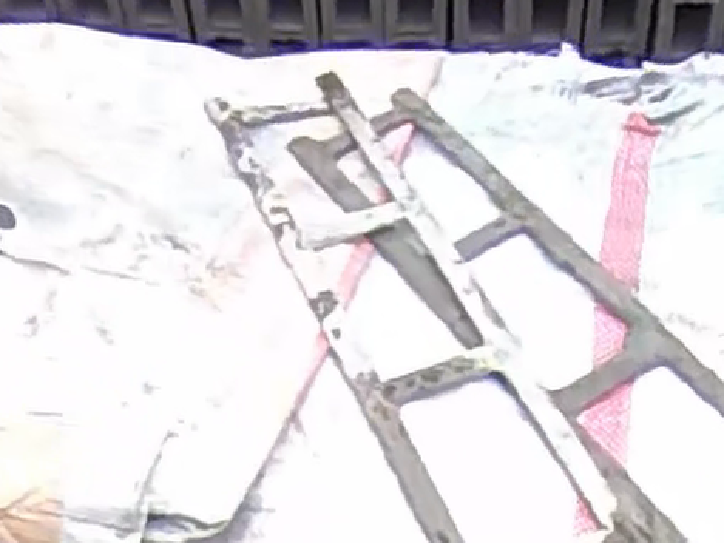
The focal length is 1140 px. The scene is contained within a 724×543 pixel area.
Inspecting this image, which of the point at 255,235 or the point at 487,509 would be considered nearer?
the point at 487,509

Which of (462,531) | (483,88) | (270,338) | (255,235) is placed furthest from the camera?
(483,88)

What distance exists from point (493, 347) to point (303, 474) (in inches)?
4.55

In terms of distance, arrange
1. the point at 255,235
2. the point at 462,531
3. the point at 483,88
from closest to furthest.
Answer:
the point at 462,531 < the point at 255,235 < the point at 483,88

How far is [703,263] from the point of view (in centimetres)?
61.4

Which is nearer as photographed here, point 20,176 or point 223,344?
point 223,344

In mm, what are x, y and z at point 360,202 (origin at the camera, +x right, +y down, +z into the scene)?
(-1, -40, 671)

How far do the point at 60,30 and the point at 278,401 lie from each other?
0.402m

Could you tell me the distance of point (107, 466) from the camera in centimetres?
48.7

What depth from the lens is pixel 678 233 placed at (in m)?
0.634

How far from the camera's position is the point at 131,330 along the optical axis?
0.540m

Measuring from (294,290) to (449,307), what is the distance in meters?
0.084

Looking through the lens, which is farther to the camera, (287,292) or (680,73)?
(680,73)

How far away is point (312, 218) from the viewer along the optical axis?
0.648 meters

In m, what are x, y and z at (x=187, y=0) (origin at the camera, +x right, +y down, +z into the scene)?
(-0.276, -0.431, 1.852)

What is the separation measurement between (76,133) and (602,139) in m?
0.323

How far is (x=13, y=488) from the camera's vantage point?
48.7cm

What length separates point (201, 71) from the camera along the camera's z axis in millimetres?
746

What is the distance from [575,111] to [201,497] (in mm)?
360

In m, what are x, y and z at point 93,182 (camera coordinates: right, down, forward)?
(-0.149, -0.049, 0.648)

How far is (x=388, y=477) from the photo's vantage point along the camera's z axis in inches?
20.87

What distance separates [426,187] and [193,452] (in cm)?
24.3

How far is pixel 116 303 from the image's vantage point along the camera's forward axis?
1.808 feet
